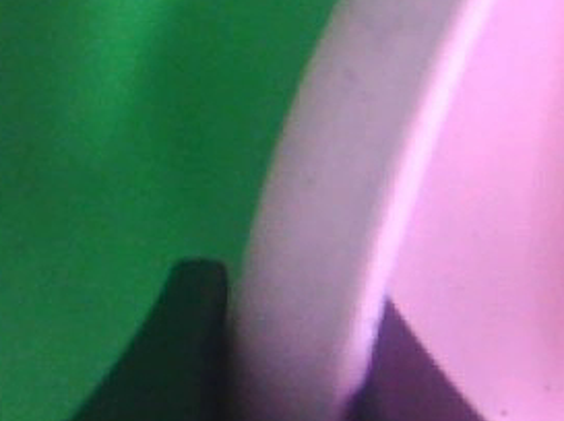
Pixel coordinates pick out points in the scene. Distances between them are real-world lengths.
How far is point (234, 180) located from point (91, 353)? Between point (234, 180) and point (91, 353), the distance is 40mm.
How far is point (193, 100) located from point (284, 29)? Between point (193, 100) and point (284, 29), the distance is 24mm.
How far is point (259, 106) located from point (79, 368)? Between point (259, 106) and point (79, 368), the distance is 58mm.
